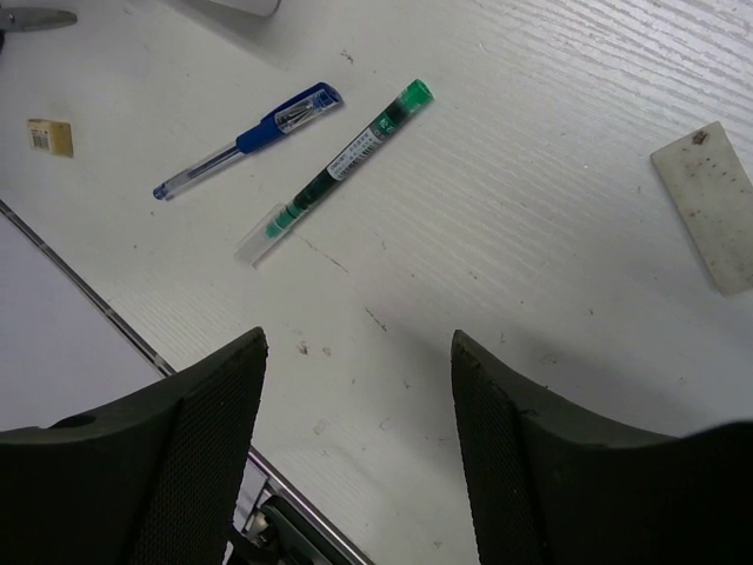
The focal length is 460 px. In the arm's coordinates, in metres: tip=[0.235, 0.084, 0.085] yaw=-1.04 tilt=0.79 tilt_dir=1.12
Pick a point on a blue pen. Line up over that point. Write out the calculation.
Blue pen: at (320, 99)
Spot straight below the gripper: (445, 289)
Error right in the image ≈ -0.062 m
Error up in the image ≈ 0.085 m
Image right, in the arm's axes = (cos(yaw), sin(yaw)) = (cos(-1.04), sin(-1.04)) = (0.506, -0.862)
Image up, in the arm's axes = (-sin(yaw), cos(yaw)) = (0.862, 0.506)
Move = error right * image right + error up * image up = -0.062 * (0.506, -0.862) + 0.085 * (0.862, 0.506) = (0.042, 0.096) m
New position = tip + move = (0.235, 0.084) + (0.042, 0.096) = (0.277, 0.180) m
Distance to move = sqrt(0.042^2 + 0.096^2) = 0.105 m
Lined up before the move (within 0.02 m)? 0.105 >= 0.02, so no
